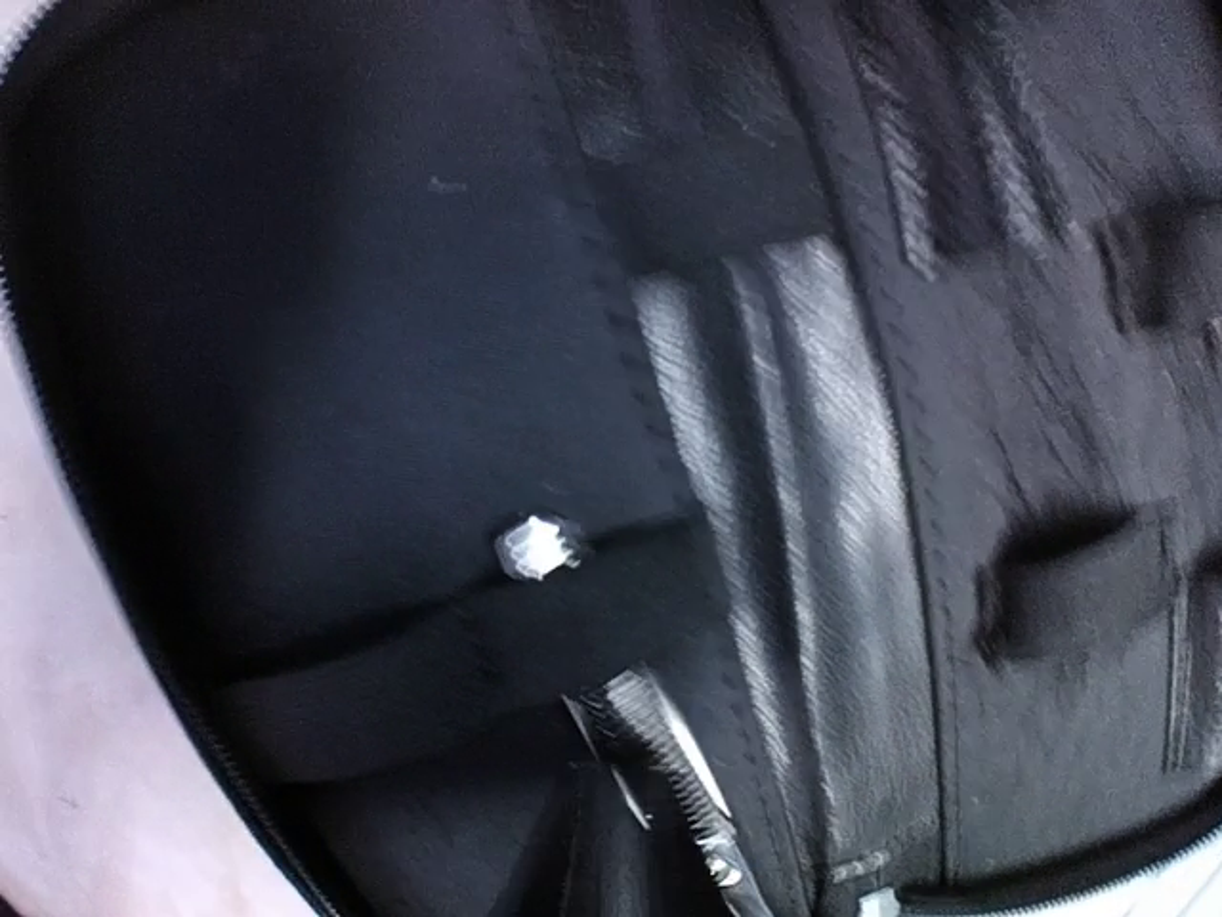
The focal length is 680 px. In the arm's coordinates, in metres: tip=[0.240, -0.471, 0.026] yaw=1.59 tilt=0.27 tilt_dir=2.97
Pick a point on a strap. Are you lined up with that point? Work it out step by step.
Strap: pixel (493, 654)
Where the gripper would land: (615, 741)
Offset right in the image ≈ -0.019 m
Offset up in the image ≈ 0.019 m
Image right, in the arm's axes = (cos(yaw), sin(yaw)) = (cos(1.59), sin(1.59)) = (-0.019, 1.000)
Image up, in the arm's axes = (-sin(yaw), cos(yaw)) = (-1.000, -0.019)
Move = offset right × image right + offset up × image up = -0.019 × (-0.019, 1.000) + 0.019 × (-1.000, -0.019) = (-0.019, -0.019) m
New position = tip + move = (0.240, -0.471) + (-0.019, -0.019) = (0.221, -0.490) m
Length of the move = √((-0.019)² + (-0.019)²) = 0.027 m
Lined up (within 0.02 m)? 0.027 ≥ 0.02, so no
